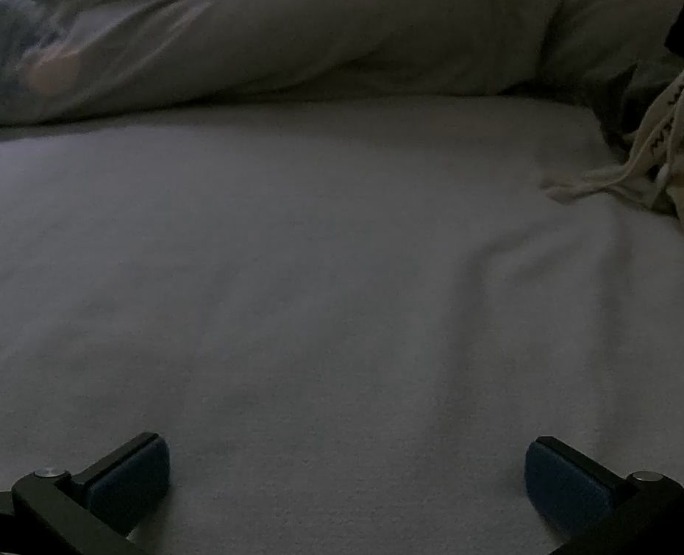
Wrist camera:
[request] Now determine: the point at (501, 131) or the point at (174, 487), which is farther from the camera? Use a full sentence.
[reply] Comparing the point at (174, 487) and the point at (501, 131), the more distant object is the point at (501, 131).
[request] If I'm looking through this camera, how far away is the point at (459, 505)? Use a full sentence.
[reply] In camera coordinates, the point at (459, 505) has a depth of 4.7 inches.
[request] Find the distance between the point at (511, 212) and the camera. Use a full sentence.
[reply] Along the camera's viewing axis, the point at (511, 212) is 11.3 inches out.
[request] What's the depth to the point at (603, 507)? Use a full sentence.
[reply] From the lens, the point at (603, 507) is about 3.2 inches away.
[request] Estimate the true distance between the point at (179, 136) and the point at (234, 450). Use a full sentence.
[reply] The real-world distance between the point at (179, 136) and the point at (234, 450) is approximately 15.4 inches.
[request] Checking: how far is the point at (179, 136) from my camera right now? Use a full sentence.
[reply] The distance from the camera to the point at (179, 136) comes out to 18.3 inches.
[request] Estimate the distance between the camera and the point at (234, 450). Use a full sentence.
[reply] From the viewpoint of this photo, the point at (234, 450) is 5.3 inches away.
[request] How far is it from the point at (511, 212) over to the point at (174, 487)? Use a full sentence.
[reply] The vector from the point at (511, 212) to the point at (174, 487) has a length of 9.0 inches.
